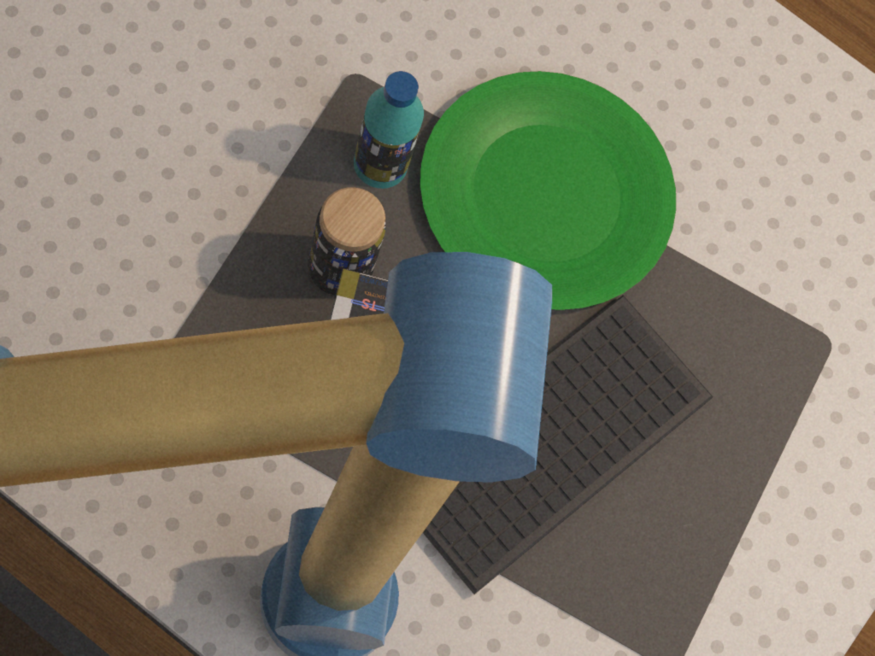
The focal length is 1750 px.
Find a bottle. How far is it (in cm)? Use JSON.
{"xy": [389, 131], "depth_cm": 158.3}
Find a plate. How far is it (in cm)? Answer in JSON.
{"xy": [551, 184], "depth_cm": 171.6}
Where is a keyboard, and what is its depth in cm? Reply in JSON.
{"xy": [581, 442], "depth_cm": 161.8}
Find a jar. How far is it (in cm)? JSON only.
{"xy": [346, 237], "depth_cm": 153.4}
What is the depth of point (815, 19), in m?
2.939
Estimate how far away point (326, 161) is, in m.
1.693
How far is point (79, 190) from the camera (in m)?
1.648
